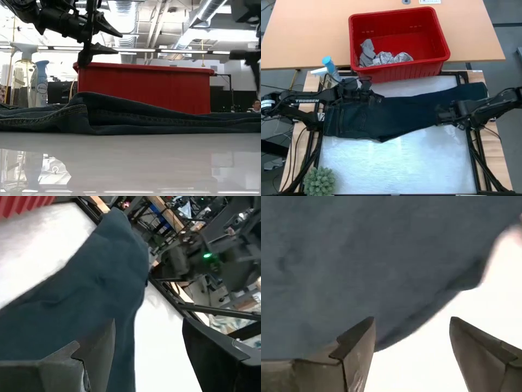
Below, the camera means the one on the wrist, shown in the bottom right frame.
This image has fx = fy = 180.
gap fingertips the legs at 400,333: 8.3 cm
